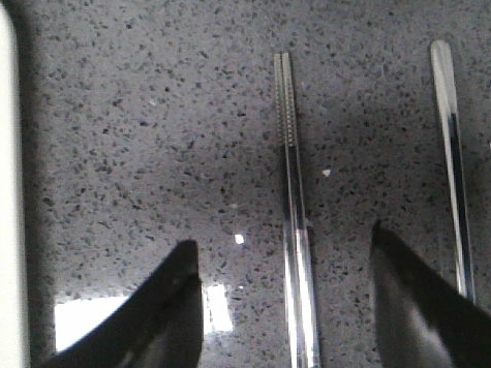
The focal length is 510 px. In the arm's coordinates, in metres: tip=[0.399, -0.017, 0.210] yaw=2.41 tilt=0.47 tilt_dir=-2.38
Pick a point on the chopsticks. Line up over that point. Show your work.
Chopsticks: at (297, 239)
Going straight down, the gripper lands at: (279, 235)
Error right in the picture ≈ 0.008 m
Error up in the picture ≈ -0.003 m
Picture right, in the arm's axes = (cos(yaw), sin(yaw)) = (cos(2.41), sin(2.41)) = (-0.744, 0.668)
Picture up, in the arm's axes = (-sin(yaw), cos(yaw)) = (-0.668, -0.744)
Move = error right * picture right + error up * picture up = 0.008 * (-0.744, 0.668) + (-0.003) * (-0.668, -0.744) = (-0.004, 0.008) m
Target = tip + move = (0.399, -0.017) + (-0.004, 0.008) = (0.395, -0.009) m
Distance to move = sqrt((-0.004)^2 + 0.008^2) = 0.009 m
Lined up already (within 0.02 m)? 0.009 < 0.02, so yes
